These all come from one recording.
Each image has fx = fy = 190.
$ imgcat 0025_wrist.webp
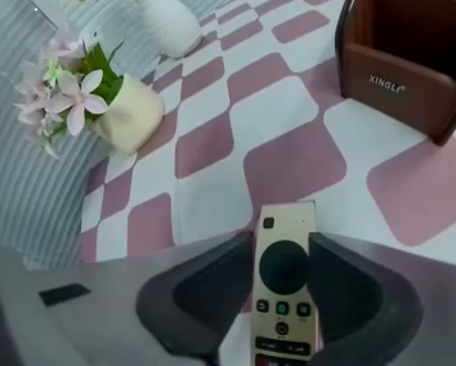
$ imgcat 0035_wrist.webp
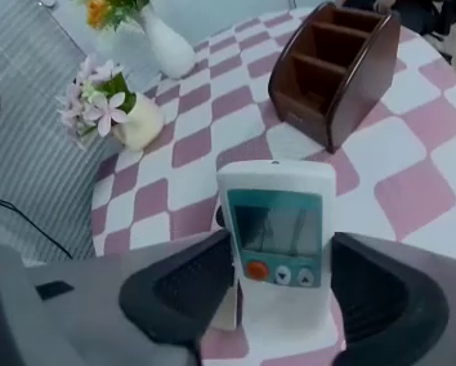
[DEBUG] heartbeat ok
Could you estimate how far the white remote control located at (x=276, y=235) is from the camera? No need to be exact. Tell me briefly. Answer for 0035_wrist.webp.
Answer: The camera is 9 centimeters from the white remote control located at (x=276, y=235).
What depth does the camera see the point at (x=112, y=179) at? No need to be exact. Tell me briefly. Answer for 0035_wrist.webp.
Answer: That's 45 centimeters.
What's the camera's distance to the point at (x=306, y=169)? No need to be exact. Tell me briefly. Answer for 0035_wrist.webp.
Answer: About 8 centimeters from the camera.
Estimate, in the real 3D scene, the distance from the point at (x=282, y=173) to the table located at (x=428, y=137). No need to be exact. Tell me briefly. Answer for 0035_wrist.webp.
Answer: That's roughly 23 centimeters.
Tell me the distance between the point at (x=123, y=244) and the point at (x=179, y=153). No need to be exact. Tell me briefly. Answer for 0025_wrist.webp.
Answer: 14 centimeters or so.
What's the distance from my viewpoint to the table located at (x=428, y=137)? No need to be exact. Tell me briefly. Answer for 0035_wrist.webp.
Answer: It's 15 centimeters away.
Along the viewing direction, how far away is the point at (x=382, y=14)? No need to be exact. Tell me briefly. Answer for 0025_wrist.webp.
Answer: I'd say 8 centimeters.
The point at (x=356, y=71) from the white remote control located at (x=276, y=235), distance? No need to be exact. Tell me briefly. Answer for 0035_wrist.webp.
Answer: 16 centimeters
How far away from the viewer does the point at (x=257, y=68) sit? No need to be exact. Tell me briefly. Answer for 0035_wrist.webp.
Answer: Close to 36 centimeters.
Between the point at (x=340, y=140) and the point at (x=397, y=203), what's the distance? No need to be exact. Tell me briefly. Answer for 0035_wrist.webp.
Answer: 10 centimeters
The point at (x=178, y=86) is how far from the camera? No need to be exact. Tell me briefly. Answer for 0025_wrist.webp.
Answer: 32 centimeters from the camera.
